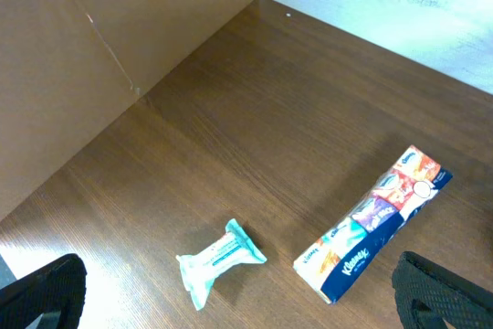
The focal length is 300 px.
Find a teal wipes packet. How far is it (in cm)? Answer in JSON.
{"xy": [233, 250], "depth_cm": 43.7}
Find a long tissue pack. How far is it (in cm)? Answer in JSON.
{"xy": [330, 265], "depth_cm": 40.2}
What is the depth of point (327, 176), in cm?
52.2
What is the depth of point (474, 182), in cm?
48.6
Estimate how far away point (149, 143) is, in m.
0.600
